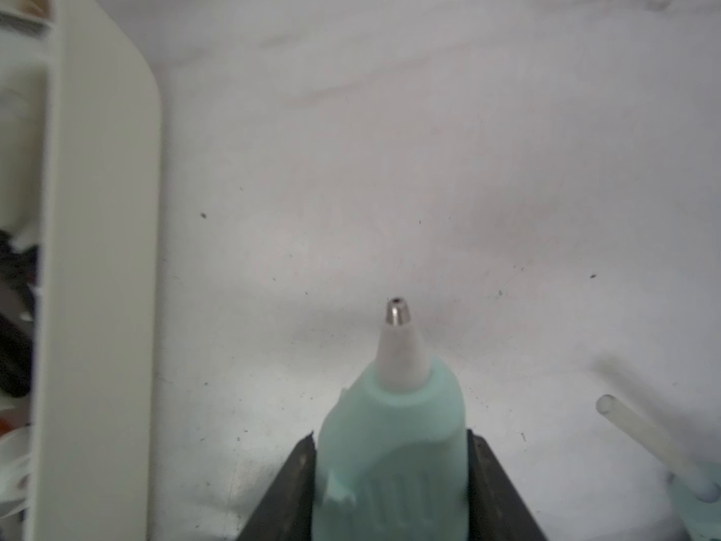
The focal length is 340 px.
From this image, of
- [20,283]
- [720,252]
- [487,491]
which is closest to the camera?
[487,491]

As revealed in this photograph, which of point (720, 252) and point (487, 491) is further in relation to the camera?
point (720, 252)

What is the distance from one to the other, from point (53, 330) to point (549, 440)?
0.785ft

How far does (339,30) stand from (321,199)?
92 mm

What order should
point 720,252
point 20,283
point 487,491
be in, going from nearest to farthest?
point 487,491
point 20,283
point 720,252

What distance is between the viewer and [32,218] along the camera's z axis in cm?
15.9

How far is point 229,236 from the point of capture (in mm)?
198

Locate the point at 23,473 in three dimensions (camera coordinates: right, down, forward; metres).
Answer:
(-0.140, 0.079, 0.158)

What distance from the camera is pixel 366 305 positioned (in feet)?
0.641

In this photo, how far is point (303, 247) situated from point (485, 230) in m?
0.106

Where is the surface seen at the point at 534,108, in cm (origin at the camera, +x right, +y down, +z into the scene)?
(10.4, -9.0, 19.1)

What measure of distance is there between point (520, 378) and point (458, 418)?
5.40 inches

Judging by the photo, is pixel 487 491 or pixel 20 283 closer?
pixel 487 491

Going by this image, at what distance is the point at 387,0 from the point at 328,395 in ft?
0.709

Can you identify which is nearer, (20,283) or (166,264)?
(20,283)

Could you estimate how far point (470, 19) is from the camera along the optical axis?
19.2cm

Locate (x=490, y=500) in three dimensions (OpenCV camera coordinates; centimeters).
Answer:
(2.8, 4.6, 7.1)

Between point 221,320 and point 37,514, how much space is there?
0.305ft

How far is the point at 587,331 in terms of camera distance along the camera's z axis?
0.620ft

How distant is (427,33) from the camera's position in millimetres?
193

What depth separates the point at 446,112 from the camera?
19.3 centimetres

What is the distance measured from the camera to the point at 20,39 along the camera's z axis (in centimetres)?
15.1

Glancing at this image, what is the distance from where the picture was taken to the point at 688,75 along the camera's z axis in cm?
18.6
